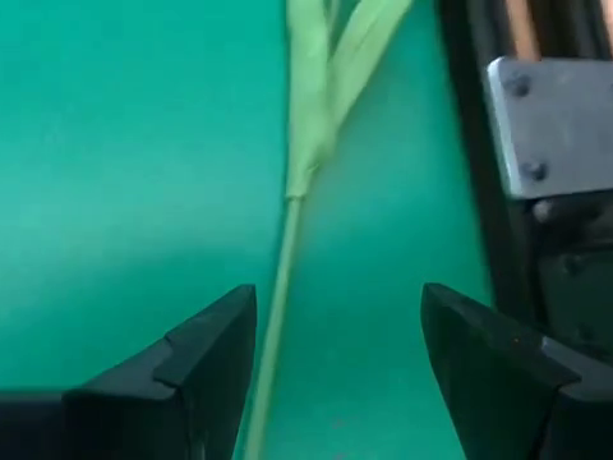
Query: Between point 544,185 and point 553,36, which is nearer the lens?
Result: Point 544,185
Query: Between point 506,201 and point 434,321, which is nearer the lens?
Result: Point 434,321
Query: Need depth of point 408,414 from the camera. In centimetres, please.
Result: About 13.1cm
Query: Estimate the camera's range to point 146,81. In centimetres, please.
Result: About 12.3cm
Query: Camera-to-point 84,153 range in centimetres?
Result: About 11.6cm
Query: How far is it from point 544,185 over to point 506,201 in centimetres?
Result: About 1.9cm
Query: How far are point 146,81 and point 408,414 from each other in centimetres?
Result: About 13.1cm
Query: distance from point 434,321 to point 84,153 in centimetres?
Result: About 10.5cm
